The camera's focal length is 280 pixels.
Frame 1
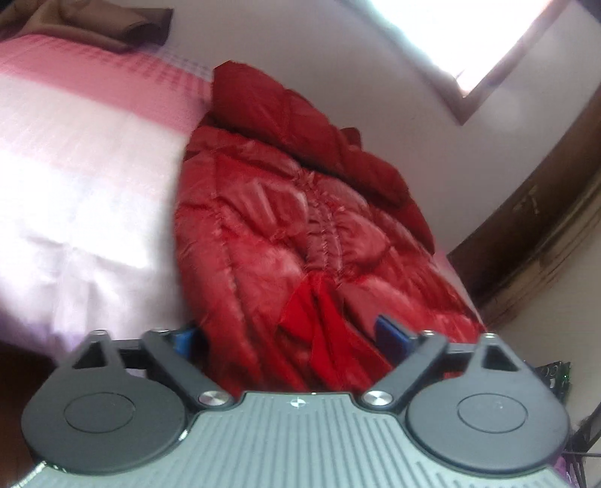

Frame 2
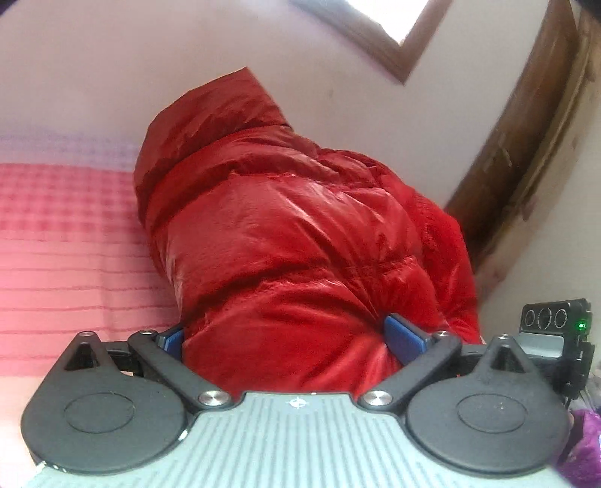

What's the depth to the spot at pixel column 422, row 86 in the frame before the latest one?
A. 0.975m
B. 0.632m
B. 0.632m

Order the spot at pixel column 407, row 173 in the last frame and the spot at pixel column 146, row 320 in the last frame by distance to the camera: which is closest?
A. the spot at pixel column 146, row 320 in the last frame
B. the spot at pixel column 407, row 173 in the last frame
A. the spot at pixel column 146, row 320 in the last frame

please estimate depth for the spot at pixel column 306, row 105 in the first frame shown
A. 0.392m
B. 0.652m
A. 0.392m

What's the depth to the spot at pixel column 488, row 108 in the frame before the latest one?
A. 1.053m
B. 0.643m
B. 0.643m

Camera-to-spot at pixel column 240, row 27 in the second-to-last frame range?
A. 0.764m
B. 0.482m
B. 0.482m

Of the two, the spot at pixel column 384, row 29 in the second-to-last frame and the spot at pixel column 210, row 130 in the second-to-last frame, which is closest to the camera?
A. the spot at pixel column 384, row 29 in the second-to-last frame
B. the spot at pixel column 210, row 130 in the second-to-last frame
B. the spot at pixel column 210, row 130 in the second-to-last frame

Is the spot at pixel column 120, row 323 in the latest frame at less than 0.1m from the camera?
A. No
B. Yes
A. No

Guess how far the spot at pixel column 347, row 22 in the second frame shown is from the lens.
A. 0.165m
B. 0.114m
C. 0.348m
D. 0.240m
C. 0.348m

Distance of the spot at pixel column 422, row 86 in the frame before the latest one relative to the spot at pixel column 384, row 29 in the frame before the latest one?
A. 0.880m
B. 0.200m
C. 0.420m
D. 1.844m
B. 0.200m

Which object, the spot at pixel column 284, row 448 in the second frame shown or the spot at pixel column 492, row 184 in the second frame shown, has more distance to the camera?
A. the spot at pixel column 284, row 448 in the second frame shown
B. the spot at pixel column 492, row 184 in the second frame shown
B. the spot at pixel column 492, row 184 in the second frame shown

